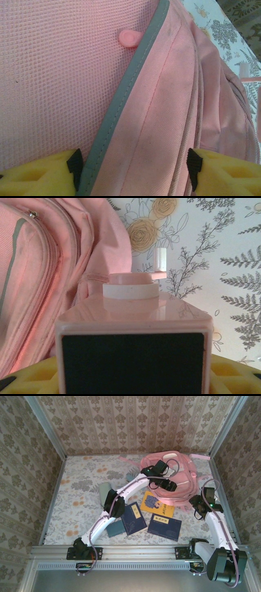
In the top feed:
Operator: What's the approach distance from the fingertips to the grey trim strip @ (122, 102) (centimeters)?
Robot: 1.4 cm
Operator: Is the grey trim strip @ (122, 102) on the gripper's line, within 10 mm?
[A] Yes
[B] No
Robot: B
